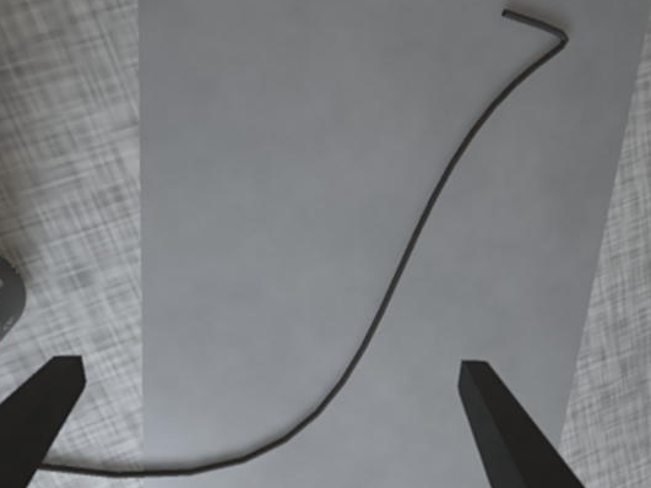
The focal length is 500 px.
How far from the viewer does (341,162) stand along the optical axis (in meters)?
0.29

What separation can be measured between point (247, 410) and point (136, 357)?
0.08 m

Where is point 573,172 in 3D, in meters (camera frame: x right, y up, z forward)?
(0.164, 0.047, 0.328)

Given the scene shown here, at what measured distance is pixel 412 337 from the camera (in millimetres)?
334

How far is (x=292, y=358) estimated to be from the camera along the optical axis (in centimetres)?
31.8

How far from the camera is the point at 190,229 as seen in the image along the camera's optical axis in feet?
0.92

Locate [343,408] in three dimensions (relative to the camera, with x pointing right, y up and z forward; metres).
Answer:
(0.012, -0.110, 0.337)

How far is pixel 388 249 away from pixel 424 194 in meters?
0.04

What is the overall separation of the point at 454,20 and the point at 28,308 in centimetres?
28.8

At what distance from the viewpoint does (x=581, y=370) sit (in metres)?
0.38

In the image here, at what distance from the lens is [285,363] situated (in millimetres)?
318

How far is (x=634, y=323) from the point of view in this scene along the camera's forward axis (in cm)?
37.6

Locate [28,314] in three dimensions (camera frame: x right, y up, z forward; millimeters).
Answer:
(-163, -39, 275)

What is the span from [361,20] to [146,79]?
0.12 meters

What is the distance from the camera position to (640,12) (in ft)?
1.01

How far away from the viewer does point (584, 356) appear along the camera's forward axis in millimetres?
373
